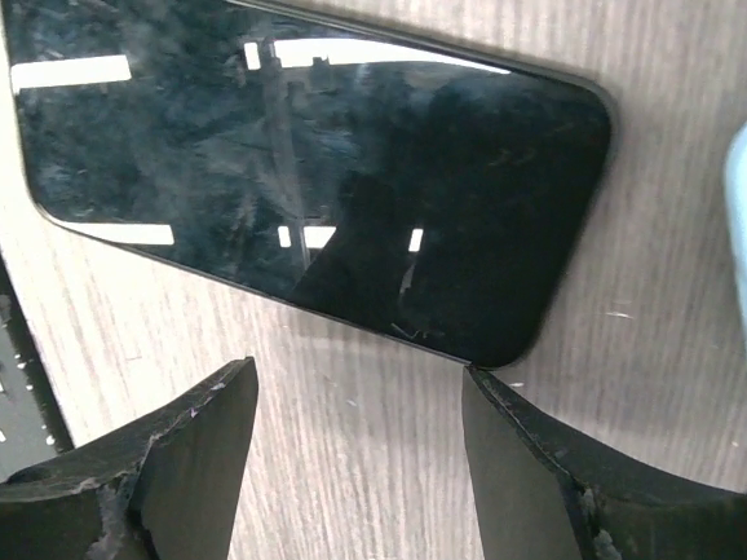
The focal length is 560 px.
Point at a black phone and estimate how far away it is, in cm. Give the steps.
Pixel: (354, 167)
Opposite edges: (14, 94), (577, 234)
Size in the image = √((577 − 14)² + (234 − 94)²) = 580 px
Physical size ≈ 14.5 cm
Depth = focal length × physical size ÷ size in the image = 560 × 14.5 ÷ 580 = 14.0 cm
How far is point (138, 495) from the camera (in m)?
0.074
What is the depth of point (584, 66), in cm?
11.0
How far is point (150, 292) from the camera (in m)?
0.176
